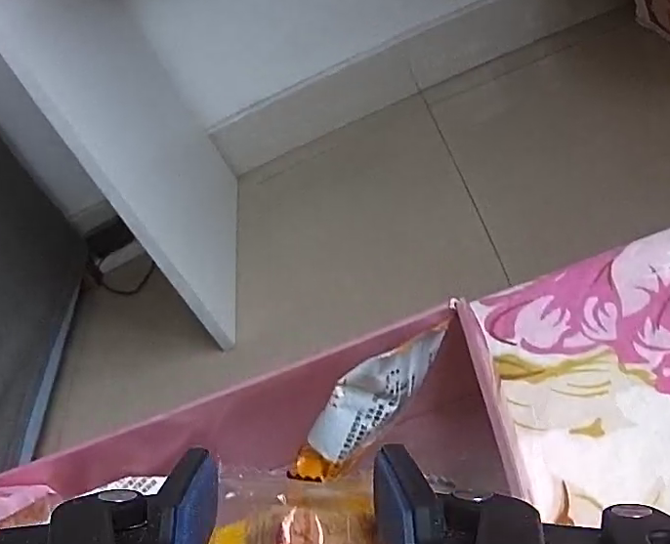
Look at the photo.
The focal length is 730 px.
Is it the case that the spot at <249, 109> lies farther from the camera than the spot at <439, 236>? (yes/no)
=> Yes.
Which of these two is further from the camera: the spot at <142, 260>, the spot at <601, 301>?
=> The spot at <142, 260>.
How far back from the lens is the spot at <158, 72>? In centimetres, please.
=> 100.4 cm.
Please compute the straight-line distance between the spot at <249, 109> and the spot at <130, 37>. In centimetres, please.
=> 23.6 cm.
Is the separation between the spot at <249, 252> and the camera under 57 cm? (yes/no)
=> No.
